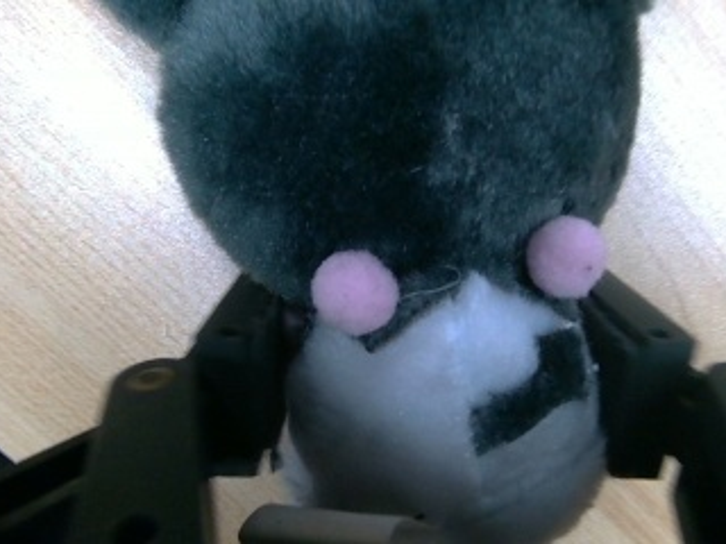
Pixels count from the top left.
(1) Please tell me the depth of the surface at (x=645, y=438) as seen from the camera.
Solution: I'd say 6.9 cm.
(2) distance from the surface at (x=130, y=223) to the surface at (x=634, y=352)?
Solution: Just about 10.0 cm.
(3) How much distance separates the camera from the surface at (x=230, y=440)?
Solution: The camera is 7.2 cm from the surface at (x=230, y=440).
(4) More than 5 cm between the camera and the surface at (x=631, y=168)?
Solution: Yes.
